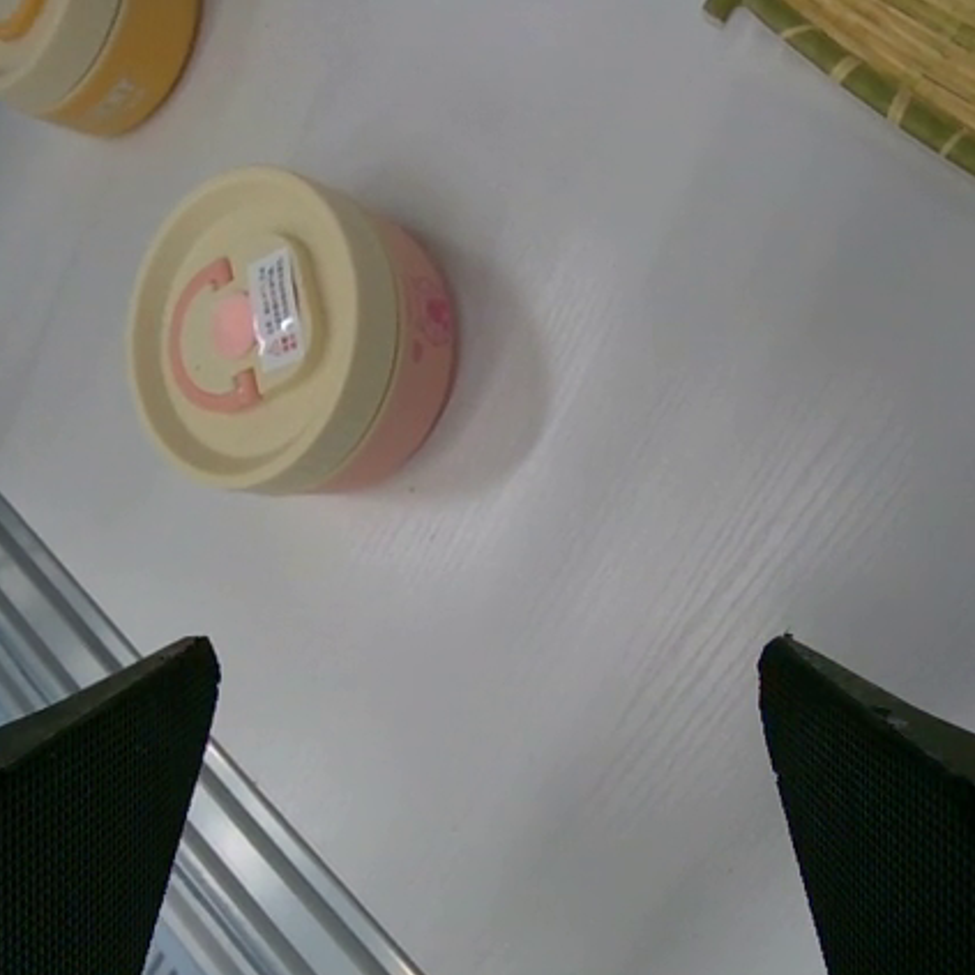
- gripper tip distance to the pink handle: 0.232 m
